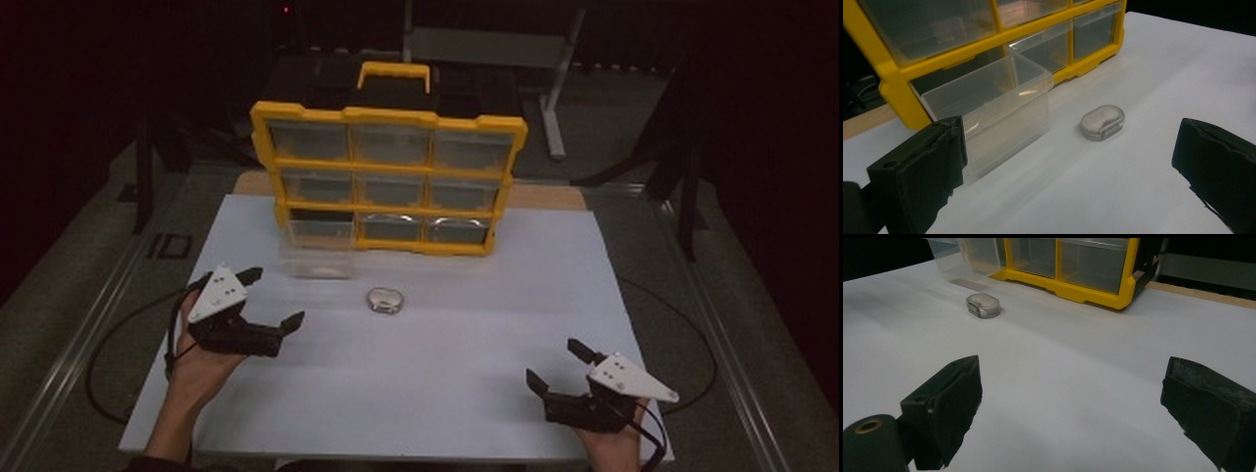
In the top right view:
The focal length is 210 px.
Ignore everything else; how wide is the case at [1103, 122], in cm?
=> Roughly 4.3 centimeters
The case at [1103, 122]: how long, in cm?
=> Roughly 6.6 centimeters
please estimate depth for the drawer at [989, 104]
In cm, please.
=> Roughly 18.8 centimeters
